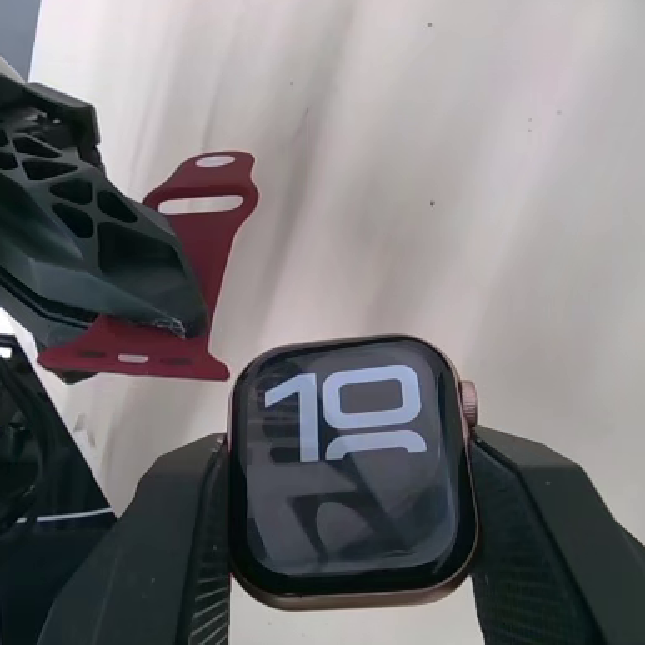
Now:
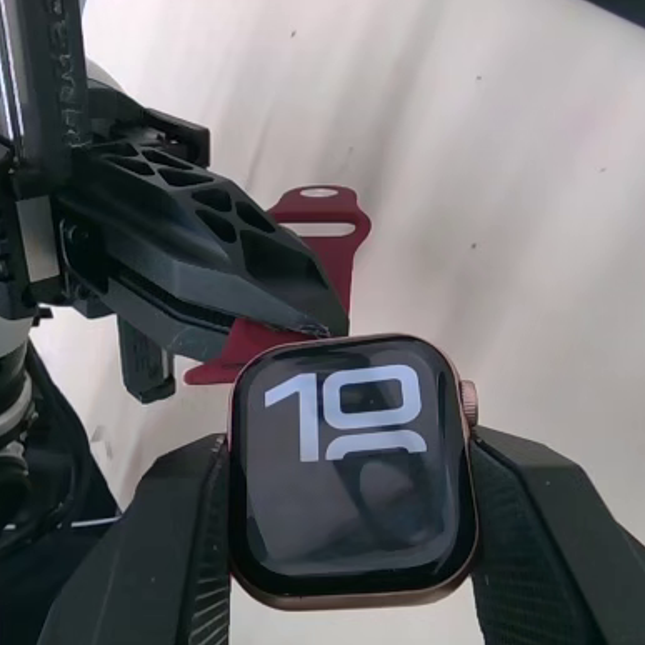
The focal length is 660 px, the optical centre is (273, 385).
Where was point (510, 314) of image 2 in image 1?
[439, 275]
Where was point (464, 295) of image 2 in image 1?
[396, 259]
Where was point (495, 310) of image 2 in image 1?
[426, 273]
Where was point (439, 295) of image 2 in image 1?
[373, 261]
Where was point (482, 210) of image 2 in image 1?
[411, 172]
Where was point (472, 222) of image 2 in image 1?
[402, 184]
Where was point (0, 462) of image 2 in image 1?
out of view
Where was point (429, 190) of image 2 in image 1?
[361, 154]
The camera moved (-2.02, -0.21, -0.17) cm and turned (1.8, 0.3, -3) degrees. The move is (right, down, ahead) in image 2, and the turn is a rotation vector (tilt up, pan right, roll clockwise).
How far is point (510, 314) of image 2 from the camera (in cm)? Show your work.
Match in image 1: (439, 275)
Lens distortion: small
Corrected for the turn = (439, 275) rotated by (-1.8, -0.3, 3) degrees = (440, 305)
Disparity in x = 440 - 510 = -70 px
Pixels from centre = 440 - 273 = 167 px
Depth = (focal length * move right - pixels from centre * move ahead) / disparity = (660 * (-2.02) - 167 * (-0.17)) / (-70) = (-1333.2 - (-28.39)) / (-70) = -1304.81 / (-70) = 18.6 cm
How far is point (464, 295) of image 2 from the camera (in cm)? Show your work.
Match in image 1: (396, 259)
Lens distortion: small
Corrected for the turn = (396, 259) rotated by (-1.8, -0.3, 3) degrees = (398, 287)
Disparity in x = 398 - 464 = -66 px
Pixels from centre = 398 - 273 = 125 px
Depth = (focal length * move right - pixels from centre * move ahead) / disparity = (660 * (-2.02) - 125 * (-0.17)) / (-66) = (-1333.2 - (-21.25)) / (-66) = -1311.95 / (-66) = 19.9 cm
